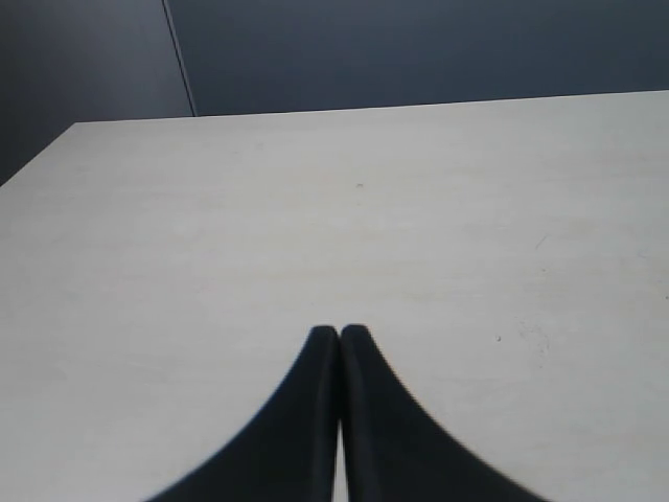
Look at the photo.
The 3D distance between point (x=133, y=463) and point (x=587, y=20) comes to 35.5in.
From the viewpoint of this photo, point (x=274, y=295) is 16.0in away.
Point (x=274, y=295) and point (x=295, y=356) are 2.6in apart.
The camera is separated from point (x=270, y=137) by 25.7in.
The camera is separated from point (x=295, y=356) by 13.9in.
Of point (x=327, y=267) and point (x=587, y=20), the shallower in depth is point (x=327, y=267).
Looking through the camera, point (x=133, y=463) is about 11.6in away.
